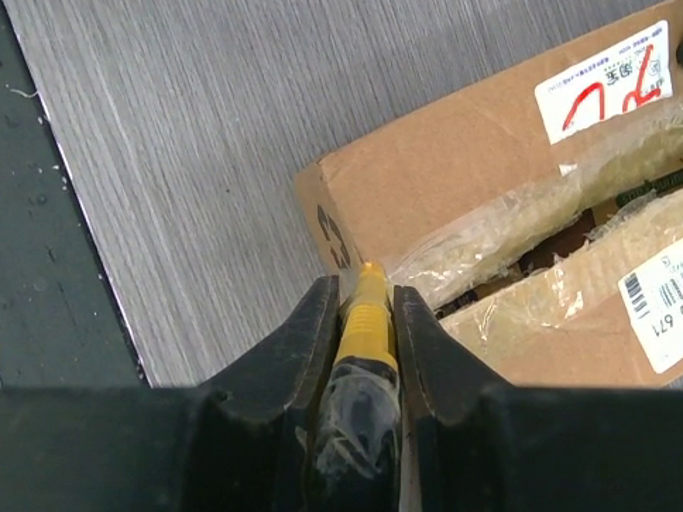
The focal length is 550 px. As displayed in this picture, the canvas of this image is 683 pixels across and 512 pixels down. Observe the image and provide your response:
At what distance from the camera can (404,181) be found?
200mm

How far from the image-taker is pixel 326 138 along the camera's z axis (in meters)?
0.288

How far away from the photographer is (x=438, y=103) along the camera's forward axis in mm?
203

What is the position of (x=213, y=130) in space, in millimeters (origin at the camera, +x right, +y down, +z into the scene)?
(-64, -63, 278)

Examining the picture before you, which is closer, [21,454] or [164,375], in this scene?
[21,454]

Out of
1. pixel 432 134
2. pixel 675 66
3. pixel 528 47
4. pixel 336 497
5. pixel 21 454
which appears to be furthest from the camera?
pixel 528 47

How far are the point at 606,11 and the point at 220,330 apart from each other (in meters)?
0.288

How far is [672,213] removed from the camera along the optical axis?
8.85 inches

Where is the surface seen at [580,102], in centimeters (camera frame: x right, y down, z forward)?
(9.9, -6.4, 21.9)

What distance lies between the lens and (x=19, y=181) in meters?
0.262

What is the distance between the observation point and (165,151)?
27.5cm

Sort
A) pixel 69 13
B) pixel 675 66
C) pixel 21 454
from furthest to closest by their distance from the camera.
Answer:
pixel 69 13 → pixel 675 66 → pixel 21 454

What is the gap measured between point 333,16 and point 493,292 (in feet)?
0.547

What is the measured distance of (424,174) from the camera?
202mm

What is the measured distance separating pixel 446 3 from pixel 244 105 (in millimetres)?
125

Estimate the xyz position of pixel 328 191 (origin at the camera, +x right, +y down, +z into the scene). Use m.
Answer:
(-0.005, -0.023, 0.196)

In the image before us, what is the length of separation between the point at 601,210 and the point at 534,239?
3.5 centimetres

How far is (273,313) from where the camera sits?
29.0 centimetres

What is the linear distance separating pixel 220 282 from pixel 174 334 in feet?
0.111

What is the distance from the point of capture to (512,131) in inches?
8.35

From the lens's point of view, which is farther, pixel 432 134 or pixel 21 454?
pixel 432 134

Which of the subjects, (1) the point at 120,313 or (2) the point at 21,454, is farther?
(1) the point at 120,313

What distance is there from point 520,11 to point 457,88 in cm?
6.0
